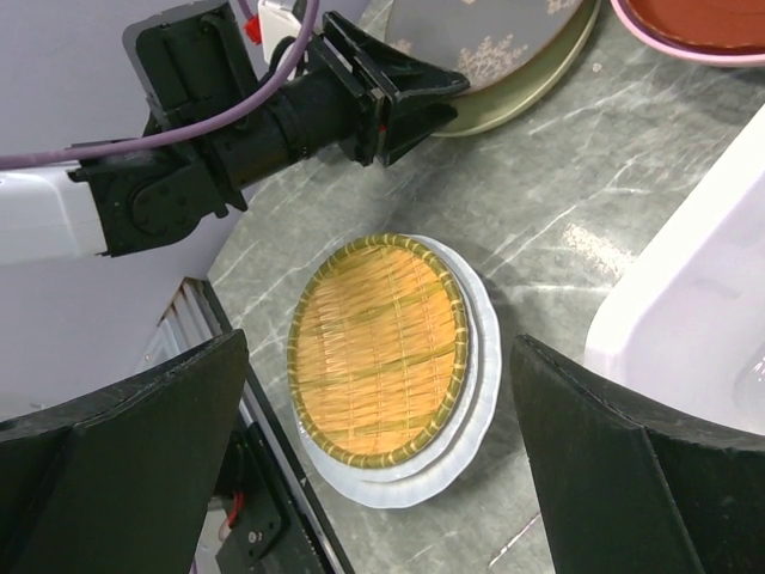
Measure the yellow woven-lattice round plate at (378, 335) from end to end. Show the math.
Actual span ≈ 17.4 cm
Opposite edges: (378, 236), (378, 466)
Span in the image = 466 - 236 = 230 px
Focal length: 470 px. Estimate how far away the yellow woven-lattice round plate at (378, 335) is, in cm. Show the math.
Distance from the camera = focal length * actual span / span in the image = 470 * 17.4 / 230 = 35.6 cm
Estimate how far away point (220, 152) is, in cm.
31.8
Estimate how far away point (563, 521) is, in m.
0.10
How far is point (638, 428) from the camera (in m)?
0.07
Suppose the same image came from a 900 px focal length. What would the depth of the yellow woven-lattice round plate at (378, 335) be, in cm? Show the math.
Distance from the camera = focal length * actual span / span in the image = 900 * 17.4 / 230 = 68.1 cm
